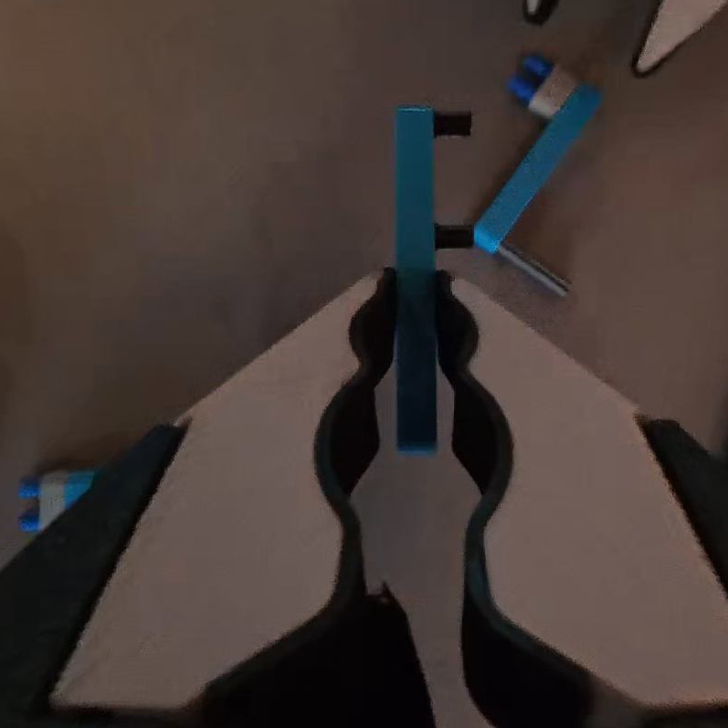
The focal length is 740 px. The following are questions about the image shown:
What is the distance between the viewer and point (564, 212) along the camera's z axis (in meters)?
0.199

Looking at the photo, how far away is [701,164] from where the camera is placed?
20.0 cm

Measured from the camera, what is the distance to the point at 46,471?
7.60 inches

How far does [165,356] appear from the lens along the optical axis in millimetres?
196

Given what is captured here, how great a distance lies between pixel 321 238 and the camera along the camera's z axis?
199mm

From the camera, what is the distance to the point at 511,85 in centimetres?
19.8

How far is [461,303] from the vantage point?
0.122 meters
